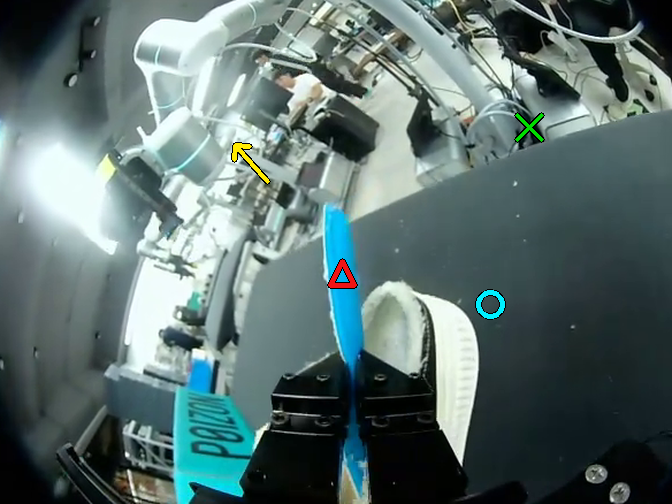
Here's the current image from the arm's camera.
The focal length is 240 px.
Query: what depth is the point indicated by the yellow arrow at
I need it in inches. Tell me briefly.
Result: 69.7 inches from the camera.
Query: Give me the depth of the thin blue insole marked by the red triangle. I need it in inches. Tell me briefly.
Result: Approximately 4.4 inches.
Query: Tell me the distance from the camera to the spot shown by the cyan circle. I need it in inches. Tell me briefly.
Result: It's about 5.3 inches away.
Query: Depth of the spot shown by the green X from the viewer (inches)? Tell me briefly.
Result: It's 23.7 inches away.
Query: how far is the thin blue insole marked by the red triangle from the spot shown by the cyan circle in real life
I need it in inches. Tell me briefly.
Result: They're about 4.1 inches apart.
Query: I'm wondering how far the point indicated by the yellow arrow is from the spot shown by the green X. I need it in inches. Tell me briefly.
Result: 78.2 inches or so.
